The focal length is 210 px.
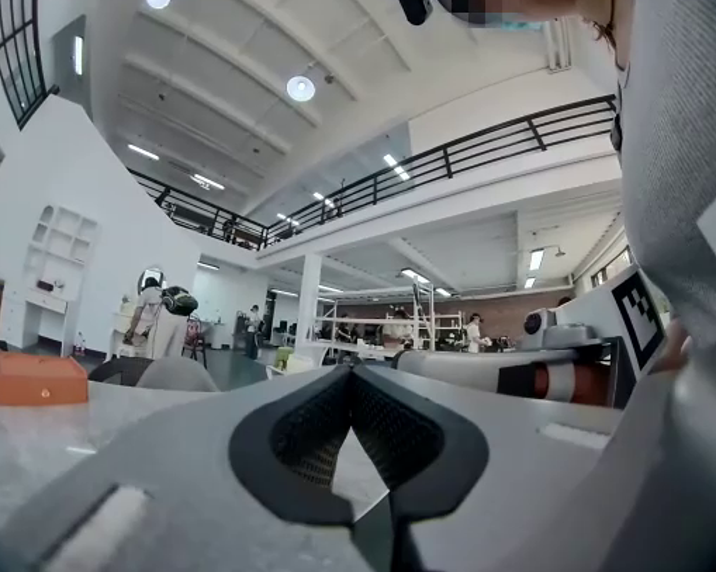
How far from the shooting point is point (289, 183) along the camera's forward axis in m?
5.57

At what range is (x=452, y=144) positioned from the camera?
8.505 ft

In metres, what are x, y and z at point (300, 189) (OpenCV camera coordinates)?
(-2.094, -3.521, 7.050)

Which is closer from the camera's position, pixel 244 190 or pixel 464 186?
pixel 464 186

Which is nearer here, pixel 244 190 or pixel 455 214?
pixel 455 214

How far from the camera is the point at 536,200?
1.89m

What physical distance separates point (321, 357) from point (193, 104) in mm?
6971

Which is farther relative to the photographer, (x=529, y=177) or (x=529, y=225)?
(x=529, y=225)

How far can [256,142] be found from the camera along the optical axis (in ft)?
17.19

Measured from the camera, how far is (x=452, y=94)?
274.9 centimetres

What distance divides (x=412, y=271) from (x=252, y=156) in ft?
20.51

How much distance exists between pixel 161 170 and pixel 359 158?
718.0cm

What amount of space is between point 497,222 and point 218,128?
7.39m

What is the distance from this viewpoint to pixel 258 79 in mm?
3253

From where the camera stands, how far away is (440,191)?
2492mm

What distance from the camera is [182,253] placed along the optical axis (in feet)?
9.32

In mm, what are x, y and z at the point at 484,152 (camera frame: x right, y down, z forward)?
(1785, -1796, 2366)

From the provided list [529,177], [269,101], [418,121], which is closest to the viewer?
[529,177]

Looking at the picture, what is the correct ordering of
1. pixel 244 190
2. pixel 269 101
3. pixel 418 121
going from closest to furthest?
pixel 418 121 → pixel 269 101 → pixel 244 190

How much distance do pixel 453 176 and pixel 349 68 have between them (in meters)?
3.65

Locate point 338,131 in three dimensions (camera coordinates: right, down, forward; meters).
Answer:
(-0.457, -3.813, 4.423)

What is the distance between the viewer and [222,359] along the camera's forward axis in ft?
14.64

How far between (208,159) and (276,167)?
252.1 centimetres
